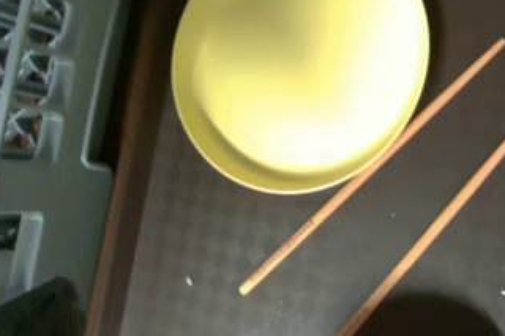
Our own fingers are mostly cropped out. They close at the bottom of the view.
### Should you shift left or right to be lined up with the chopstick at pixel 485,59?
right

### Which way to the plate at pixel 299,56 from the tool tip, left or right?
left

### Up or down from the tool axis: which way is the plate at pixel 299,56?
down

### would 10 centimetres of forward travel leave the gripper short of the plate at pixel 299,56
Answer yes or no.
yes

